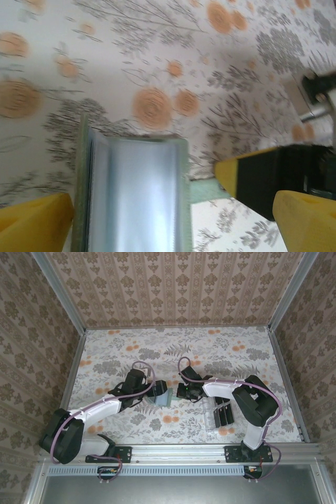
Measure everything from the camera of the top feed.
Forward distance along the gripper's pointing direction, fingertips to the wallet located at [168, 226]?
~2 in
